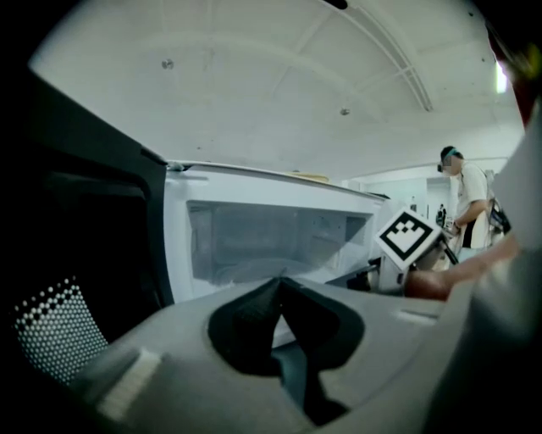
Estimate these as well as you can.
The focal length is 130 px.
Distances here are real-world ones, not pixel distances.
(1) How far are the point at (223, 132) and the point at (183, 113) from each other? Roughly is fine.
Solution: 124 cm.
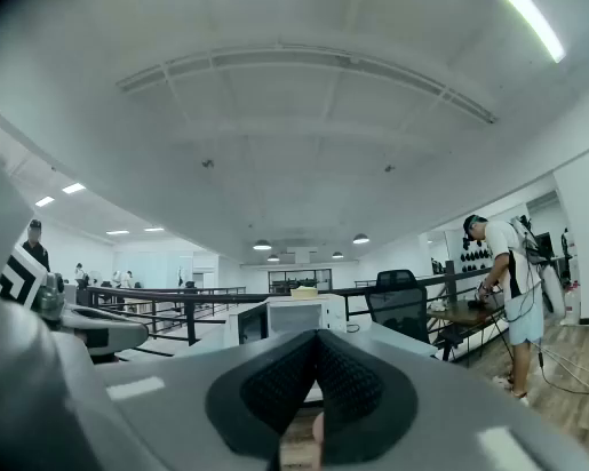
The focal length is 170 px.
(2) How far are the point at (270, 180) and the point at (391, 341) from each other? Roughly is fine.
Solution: 387 cm.
